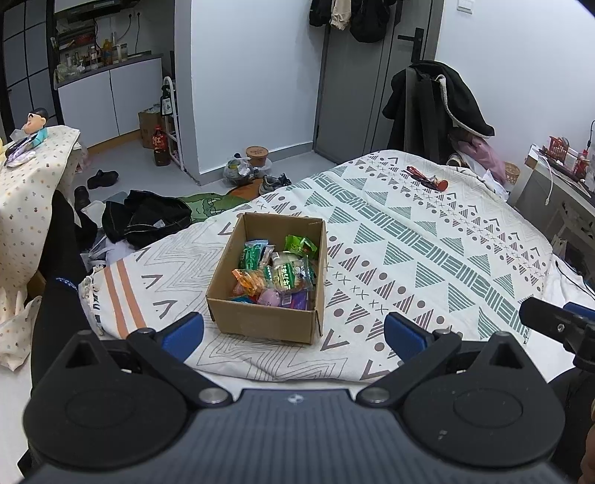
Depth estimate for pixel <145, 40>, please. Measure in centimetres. I'd estimate 187.5cm.
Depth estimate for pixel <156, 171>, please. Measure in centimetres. The depth is 166.4cm.
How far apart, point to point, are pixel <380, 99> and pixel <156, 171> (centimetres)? Somewhere around 150.5cm.
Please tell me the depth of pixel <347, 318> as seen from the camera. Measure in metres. The camera is 0.446m from pixel <347, 318>.
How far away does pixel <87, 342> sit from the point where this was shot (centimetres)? The depth is 6.9cm.
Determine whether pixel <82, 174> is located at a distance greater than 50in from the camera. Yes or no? yes
